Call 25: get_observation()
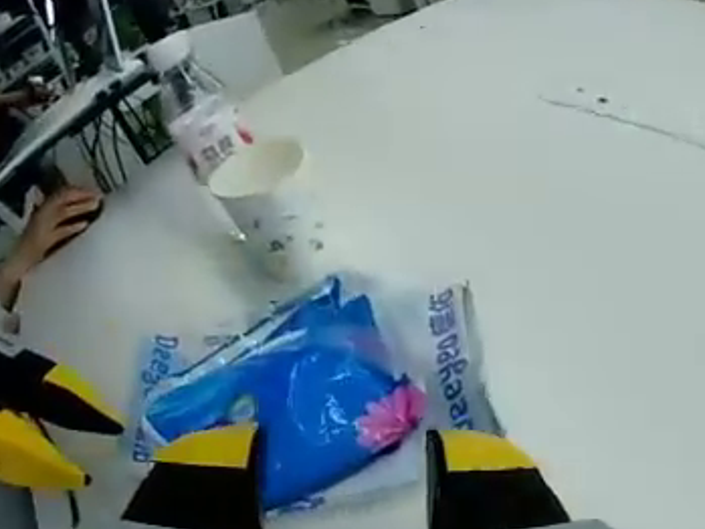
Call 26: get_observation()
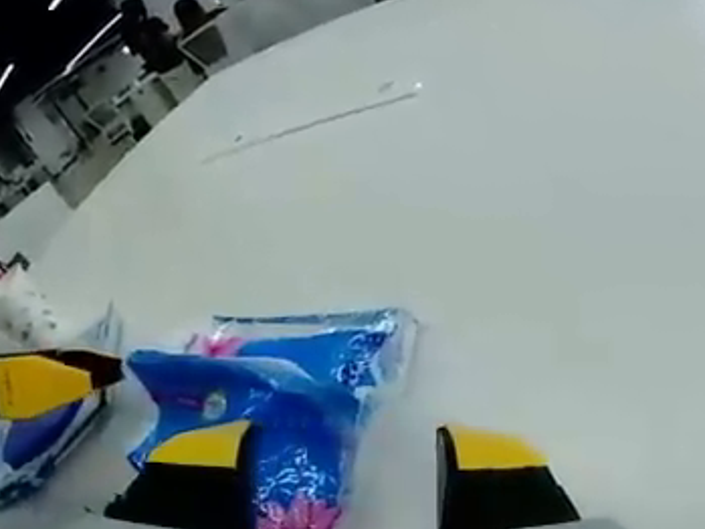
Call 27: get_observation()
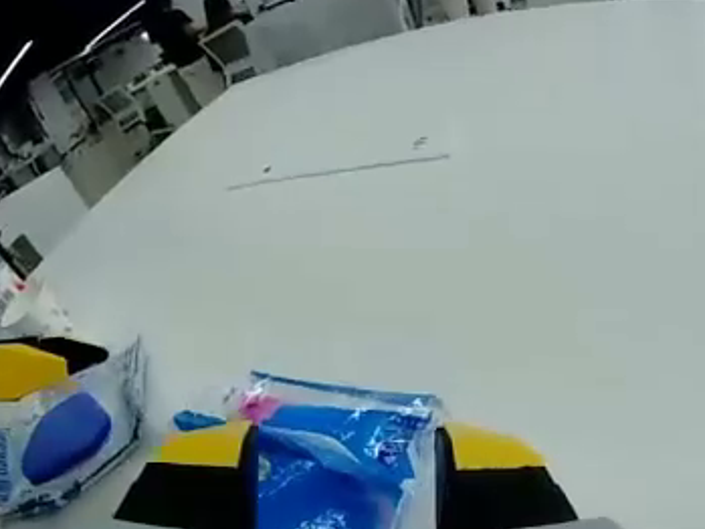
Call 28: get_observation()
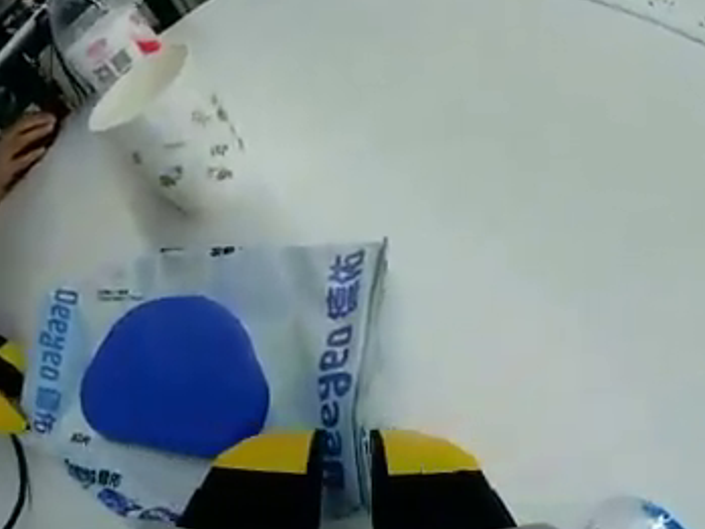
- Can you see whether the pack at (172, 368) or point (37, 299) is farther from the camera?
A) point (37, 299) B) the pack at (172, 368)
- A
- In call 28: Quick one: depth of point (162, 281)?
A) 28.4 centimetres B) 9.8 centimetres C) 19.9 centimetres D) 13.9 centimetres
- C
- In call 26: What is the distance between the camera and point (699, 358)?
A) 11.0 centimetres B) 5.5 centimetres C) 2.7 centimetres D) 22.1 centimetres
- A
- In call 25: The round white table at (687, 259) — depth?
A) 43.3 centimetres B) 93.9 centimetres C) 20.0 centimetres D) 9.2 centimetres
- C
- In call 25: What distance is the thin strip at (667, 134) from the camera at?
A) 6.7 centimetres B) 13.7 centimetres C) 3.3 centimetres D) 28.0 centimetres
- D
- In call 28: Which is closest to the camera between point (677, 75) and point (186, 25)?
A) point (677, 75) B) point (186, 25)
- A
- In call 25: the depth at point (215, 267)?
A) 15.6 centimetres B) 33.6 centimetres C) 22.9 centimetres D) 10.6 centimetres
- B
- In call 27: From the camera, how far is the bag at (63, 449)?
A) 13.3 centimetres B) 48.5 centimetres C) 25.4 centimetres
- C
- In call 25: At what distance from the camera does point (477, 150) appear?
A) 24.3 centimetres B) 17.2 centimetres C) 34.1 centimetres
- C
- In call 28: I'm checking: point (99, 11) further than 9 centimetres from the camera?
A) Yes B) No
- A
